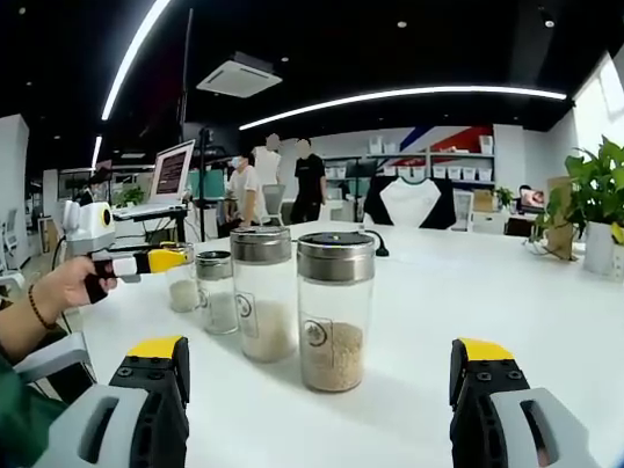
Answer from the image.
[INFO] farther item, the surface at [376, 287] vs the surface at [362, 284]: The surface at [376, 287].
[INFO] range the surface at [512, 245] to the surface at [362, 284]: 85.5 centimeters.
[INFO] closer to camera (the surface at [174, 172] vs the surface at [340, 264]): The surface at [340, 264].
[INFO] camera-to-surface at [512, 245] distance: 66.3 centimeters.
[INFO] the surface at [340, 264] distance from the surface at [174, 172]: 90.6 centimeters.
